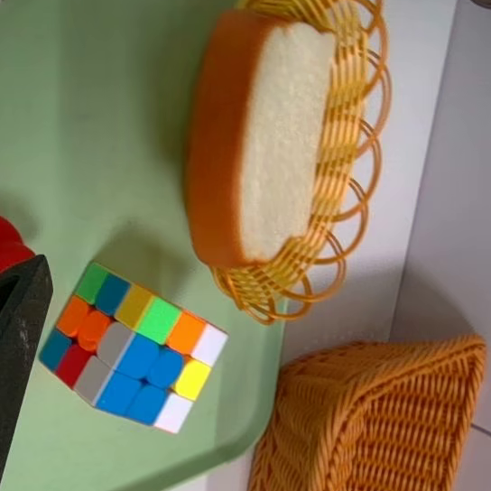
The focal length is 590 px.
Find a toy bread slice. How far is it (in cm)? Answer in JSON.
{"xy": [262, 142], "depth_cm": 22.0}
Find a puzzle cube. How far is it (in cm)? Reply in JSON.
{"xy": [131, 349], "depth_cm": 25.2}
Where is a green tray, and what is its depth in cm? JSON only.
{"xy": [72, 78], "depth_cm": 25.4}
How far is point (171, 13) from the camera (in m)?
0.276
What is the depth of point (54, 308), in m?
0.284
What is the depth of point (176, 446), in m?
0.375
